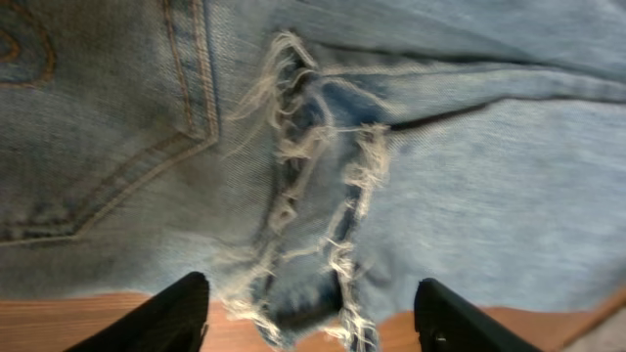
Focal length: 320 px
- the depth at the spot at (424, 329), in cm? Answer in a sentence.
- The distance from the camera to the spot at (424, 329) is 8.7 cm.
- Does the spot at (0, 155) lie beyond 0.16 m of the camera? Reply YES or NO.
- NO.
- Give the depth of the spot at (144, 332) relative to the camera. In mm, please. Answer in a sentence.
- In camera coordinates, the spot at (144, 332) has a depth of 61 mm.
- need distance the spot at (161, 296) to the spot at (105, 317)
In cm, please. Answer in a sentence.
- Between the spot at (161, 296) and the spot at (105, 317), the distance is 16.6 cm.
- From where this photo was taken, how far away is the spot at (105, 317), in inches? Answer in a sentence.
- The spot at (105, 317) appears at a camera distance of 7.7 in.
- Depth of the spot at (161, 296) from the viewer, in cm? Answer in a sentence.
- From the lens, the spot at (161, 296) is about 7.4 cm away.
